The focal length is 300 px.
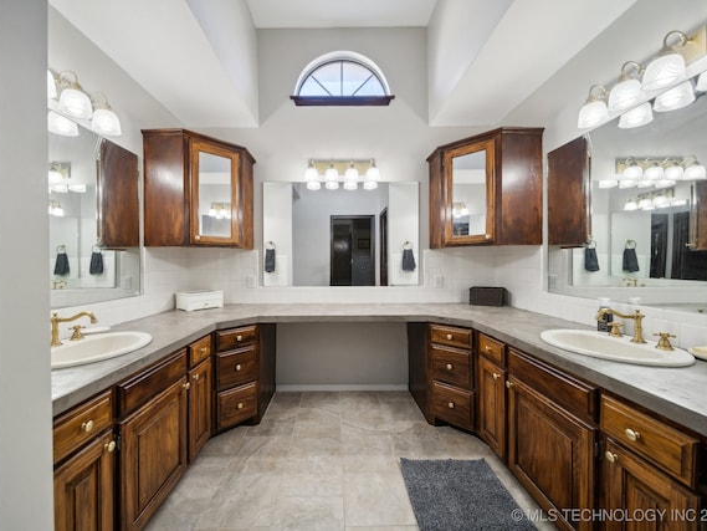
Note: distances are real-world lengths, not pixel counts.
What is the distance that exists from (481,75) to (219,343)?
99.2 inches

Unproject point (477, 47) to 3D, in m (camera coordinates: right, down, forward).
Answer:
(0.72, -1.27, 1.78)

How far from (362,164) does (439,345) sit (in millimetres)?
1748

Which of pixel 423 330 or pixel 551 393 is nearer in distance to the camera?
pixel 551 393

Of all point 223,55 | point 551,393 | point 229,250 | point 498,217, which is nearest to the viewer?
point 551,393

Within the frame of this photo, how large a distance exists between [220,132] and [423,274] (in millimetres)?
2316

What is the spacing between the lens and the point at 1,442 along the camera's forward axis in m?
0.56

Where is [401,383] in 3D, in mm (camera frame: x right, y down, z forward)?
(458, 1143, 2904)

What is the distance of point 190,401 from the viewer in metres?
1.69

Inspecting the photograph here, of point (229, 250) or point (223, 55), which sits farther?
point (229, 250)

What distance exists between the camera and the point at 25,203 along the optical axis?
2.02 ft

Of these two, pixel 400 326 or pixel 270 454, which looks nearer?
pixel 270 454

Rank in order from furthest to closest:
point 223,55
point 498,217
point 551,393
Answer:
point 498,217 > point 223,55 > point 551,393

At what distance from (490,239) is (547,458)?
1435mm

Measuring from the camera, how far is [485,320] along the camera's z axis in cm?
209

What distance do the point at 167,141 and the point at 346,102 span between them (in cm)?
156

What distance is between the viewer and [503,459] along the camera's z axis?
1789 millimetres

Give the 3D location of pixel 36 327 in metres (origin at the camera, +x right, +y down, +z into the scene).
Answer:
(-0.73, 0.14, 0.64)

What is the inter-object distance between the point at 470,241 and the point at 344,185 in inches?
48.3

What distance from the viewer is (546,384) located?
145 cm

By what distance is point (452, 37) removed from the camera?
7.07 ft

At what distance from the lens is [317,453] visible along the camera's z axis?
1.93 meters

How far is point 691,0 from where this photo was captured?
1356 mm
